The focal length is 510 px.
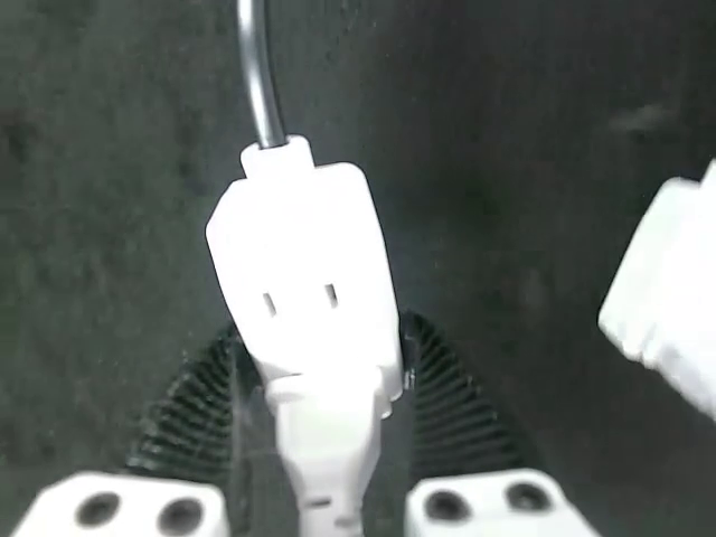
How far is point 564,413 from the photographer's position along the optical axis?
0.181 meters

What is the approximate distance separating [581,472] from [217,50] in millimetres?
190

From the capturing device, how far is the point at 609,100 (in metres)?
0.146

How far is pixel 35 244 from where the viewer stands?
16.1 centimetres

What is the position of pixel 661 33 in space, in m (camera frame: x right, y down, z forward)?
(0.084, -0.062, 0.138)

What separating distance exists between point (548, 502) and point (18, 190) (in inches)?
6.44

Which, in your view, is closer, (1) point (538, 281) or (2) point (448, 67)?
(2) point (448, 67)

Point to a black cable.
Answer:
[260,78]

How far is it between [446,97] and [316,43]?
0.129 feet

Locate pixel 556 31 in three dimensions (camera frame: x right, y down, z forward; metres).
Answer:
(0.055, -0.062, 0.137)

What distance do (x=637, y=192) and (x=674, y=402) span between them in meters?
0.079

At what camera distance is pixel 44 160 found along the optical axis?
0.152 m

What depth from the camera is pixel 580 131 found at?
0.149 metres

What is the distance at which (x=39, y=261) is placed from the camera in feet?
0.536

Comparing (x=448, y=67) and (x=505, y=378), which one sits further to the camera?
(x=505, y=378)

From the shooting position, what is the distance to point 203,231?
15.9 cm

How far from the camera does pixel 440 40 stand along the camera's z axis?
139 millimetres

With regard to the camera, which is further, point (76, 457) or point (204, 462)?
point (76, 457)
